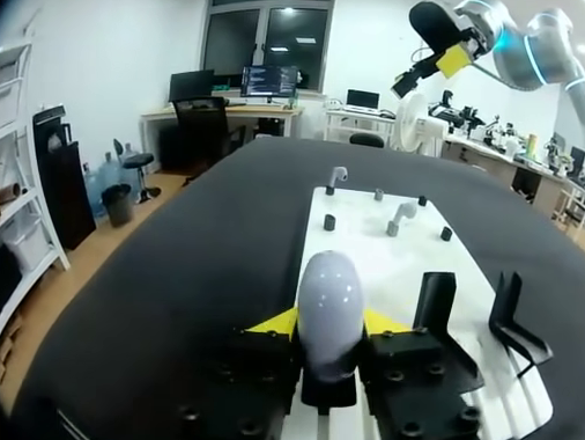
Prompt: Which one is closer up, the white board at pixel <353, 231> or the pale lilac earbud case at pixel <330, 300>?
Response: pale lilac earbud case

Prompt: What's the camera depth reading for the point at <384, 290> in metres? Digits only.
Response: 0.153

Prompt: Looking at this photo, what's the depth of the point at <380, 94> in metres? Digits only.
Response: 2.310

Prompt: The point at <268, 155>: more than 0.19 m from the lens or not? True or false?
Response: True

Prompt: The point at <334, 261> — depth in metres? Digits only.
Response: 0.087

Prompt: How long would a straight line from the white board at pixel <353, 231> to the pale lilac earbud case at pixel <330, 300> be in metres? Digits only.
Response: 0.152

